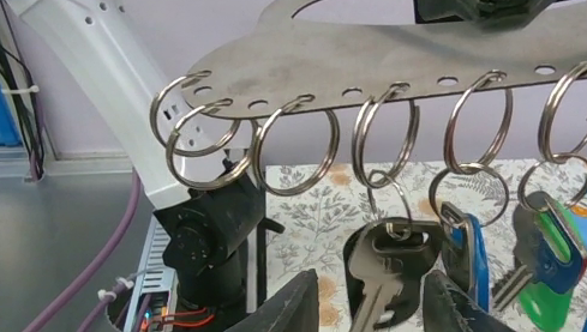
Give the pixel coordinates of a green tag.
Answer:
(545, 290)

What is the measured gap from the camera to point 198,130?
473 millimetres

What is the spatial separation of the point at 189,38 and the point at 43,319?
38.6 cm

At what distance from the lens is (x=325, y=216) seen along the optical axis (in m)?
0.675

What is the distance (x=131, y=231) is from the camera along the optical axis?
658mm

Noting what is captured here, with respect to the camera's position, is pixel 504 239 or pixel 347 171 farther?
pixel 347 171

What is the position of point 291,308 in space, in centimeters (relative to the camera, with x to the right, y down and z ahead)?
(0.0, 3.0, 10.9)

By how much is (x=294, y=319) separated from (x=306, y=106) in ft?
0.143

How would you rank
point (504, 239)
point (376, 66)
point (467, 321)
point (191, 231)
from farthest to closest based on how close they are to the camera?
point (504, 239), point (191, 231), point (376, 66), point (467, 321)

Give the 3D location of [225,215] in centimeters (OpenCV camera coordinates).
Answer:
(-5.8, 4.4, 46.7)

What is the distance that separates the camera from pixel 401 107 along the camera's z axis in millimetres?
773

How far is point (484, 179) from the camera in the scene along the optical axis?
0.745 m

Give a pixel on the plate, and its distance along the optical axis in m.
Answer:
(531,25), 0.118 m

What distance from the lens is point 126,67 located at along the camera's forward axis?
1.422 ft

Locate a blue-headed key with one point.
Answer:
[465, 254]

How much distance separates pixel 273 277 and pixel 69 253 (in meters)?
0.236

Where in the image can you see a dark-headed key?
[383, 272]

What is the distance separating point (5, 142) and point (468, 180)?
0.682 meters

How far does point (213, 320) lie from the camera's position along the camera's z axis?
52.2 centimetres

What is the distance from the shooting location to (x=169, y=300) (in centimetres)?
55.8

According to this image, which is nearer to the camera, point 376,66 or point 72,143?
point 376,66
